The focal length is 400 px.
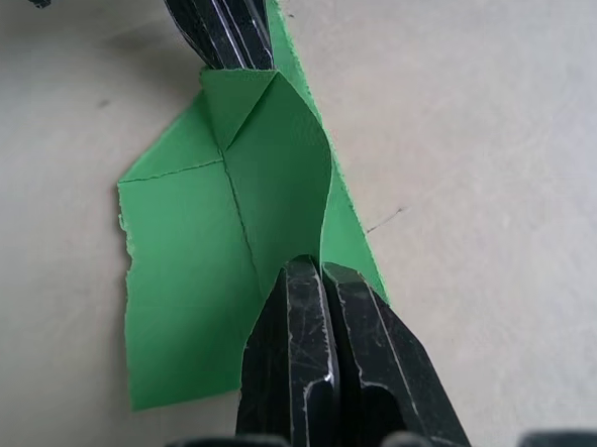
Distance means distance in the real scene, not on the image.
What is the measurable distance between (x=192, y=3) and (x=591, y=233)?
0.462 feet

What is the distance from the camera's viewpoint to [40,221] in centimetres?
13.5

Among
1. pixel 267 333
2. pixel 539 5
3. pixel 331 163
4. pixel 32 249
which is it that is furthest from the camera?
pixel 539 5

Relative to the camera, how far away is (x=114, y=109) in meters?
0.153

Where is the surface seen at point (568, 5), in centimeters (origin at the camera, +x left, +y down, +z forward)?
(-10.3, -8.3, 15.1)

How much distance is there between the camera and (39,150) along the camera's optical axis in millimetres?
148

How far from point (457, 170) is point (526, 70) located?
0.050 m

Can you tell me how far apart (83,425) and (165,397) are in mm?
24

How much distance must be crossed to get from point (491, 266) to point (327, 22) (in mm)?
114

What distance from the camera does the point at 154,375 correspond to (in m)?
0.109

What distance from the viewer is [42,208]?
13.7 centimetres

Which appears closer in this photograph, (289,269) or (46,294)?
(289,269)

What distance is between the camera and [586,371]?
99 mm

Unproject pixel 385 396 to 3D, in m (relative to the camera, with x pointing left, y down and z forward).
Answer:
(-0.013, 0.025, 0.058)

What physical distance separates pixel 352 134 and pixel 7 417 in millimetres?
135

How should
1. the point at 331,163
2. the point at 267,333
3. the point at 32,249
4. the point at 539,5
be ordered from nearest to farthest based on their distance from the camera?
the point at 267,333 → the point at 331,163 → the point at 32,249 → the point at 539,5

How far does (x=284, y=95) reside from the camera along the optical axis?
0.396ft

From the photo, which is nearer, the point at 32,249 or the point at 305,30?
the point at 32,249

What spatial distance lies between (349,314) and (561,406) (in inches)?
2.65

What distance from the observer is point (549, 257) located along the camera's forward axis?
112mm

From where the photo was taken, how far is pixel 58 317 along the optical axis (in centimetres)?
12.0

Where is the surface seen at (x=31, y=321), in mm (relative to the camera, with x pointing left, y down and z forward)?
(83, 31, 120)

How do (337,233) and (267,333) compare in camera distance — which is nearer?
(267,333)
